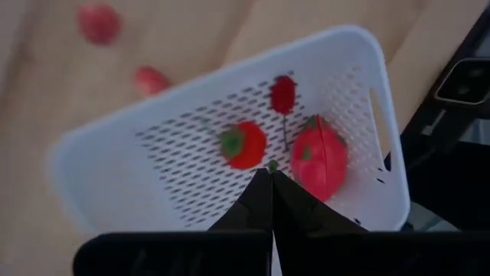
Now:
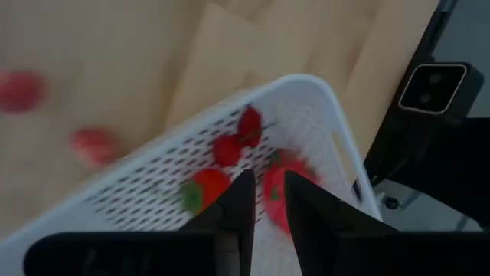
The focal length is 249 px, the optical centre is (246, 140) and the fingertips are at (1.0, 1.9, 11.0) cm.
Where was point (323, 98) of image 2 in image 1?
[370, 55]
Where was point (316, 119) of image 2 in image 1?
[357, 83]
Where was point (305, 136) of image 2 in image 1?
[343, 102]
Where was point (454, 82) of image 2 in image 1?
out of view
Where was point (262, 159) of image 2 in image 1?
[301, 118]
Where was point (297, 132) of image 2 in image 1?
[336, 98]
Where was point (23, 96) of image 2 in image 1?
[103, 27]
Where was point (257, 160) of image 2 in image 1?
[297, 117]
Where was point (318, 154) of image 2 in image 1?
[352, 122]
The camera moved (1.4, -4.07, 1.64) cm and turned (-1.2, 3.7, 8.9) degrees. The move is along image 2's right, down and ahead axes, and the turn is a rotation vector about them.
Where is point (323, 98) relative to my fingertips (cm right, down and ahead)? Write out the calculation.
In image 1: (370, 55)
Lens distortion: small
Without the rotation = (370, 55) rotated by (1.2, -3.7, -8.9) degrees = (337, 35)
Disparity in y = 35 − 98 = -63 px
Pixels from centre = 35 − 140 = -105 px
Depth = (focal length × move down − pixels from centre × move ahead) ÷ disparity = (249 × (-4.07) − (-105) × 1.64) ÷ (-63) = (-1013.43 − (-172.2)) ÷ (-63) = -841.23 ÷ (-63) = 13.4 cm
Right of the camera = (x − centre x) × depth ÷ focal length = (323 − 246) × 13.4 ÷ 249 = 4.1 cm
Down from the camera = (y − centre y) × depth ÷ focal length = (98 − 140) × 13.4 ÷ 249 = -2.3 cm
Offset = (right, down, depth) − fingertips = (4.1, -2.3, 13.4) − (1.0, 1.9, 11.0) = (3.1, -4.2, 2.4) cm
Between the fingers? no
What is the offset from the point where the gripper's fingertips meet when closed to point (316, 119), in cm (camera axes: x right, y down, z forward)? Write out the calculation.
In image 1: (357, 83)
Lens distortion: small
Without the rotation = (357, 83) rotated by (1.2, -3.7, -8.9) degrees = (329, 64)
Disparity in y = 64 − 119 = -55 px
Pixels from centre = 64 − 140 = -76 px
Depth = (focal length × move down − pixels from centre × move ahead) ÷ disparity = (249 × (-4.07) − (-76) × 1.64) ÷ (-55) = (-1013.43 − (-124.64)) ÷ (-55) = -888.79 ÷ (-55) = 16.2 cm
Right of the camera = (x − centre x) × depth ÷ focal length = (316 − 246) × 16.2 ÷ 249 = 4.6 cm
Down from the camera = (y − centre y) × depth ÷ focal length = (119 − 140) × 16.2 ÷ 249 = -1.4 cm
Offset = (right, down, depth) − fingertips = (4.6, -1.4, 16.2) − (1.0, 1.9, 11.0) = (3.6, -3.3, 5.2) cm
Between the fingers? no
